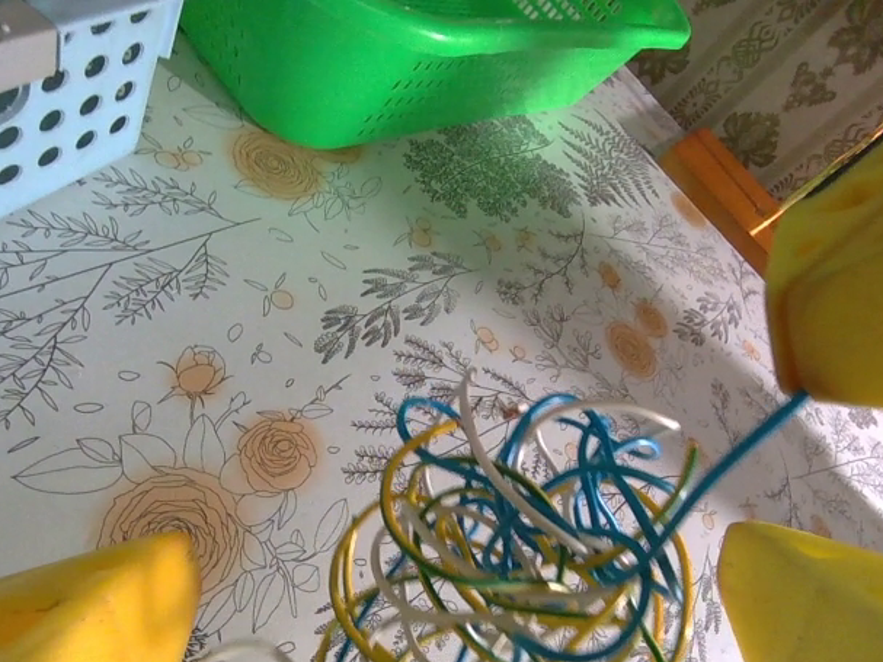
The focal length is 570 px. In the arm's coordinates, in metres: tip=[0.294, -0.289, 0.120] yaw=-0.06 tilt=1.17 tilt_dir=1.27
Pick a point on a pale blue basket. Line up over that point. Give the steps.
Pale blue basket: at (56, 130)
Where the gripper would land: (286, 655)
Error right in the picture ≈ -0.107 m
Error up in the picture ≈ 0.132 m
Picture right, in the arm's axes = (cos(yaw), sin(yaw)) = (cos(-0.06), sin(-0.06)) = (0.998, -0.060)
Picture up, in the arm's axes = (-sin(yaw), cos(yaw)) = (0.060, 0.998)
Move = error right × picture right + error up × picture up = -0.107 × (0.998, -0.060) + 0.132 × (0.060, 0.998) = (-0.099, 0.138) m
New position = tip + move = (0.294, -0.289) + (-0.099, 0.138) = (0.195, -0.151) m
Distance to move = √((-0.099)² + 0.138²) = 0.170 m
Lined up to begin with (within 0.02 m)? 0.170 ≥ 0.02, so no
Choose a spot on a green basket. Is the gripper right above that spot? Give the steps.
Green basket: at (330, 73)
Where the gripper would land: (286, 655)
Error right in the picture ≈ -0.034 m (as if seen from straight overhead; perspective puts the point's pixel right of the landing spot)
Error up in the picture ≈ 0.197 m
Picture right, in the arm's axes = (cos(yaw), sin(yaw)) = (cos(-0.06), sin(-0.06)) = (0.998, -0.060)
Picture up, in the arm's axes = (-sin(yaw), cos(yaw)) = (0.060, 0.998)
Move = error right × picture right + error up × picture up = -0.034 × (0.998, -0.060) + 0.197 × (0.060, 0.998) = (-0.022, 0.199) m
New position = tip + move = (0.294, -0.289) + (-0.022, 0.199) = (0.272, -0.090) m
Distance to move = √((-0.022)² + 0.199²) = 0.200 m
Lined up (within 0.02 m)? 0.200 ≥ 0.02, so no
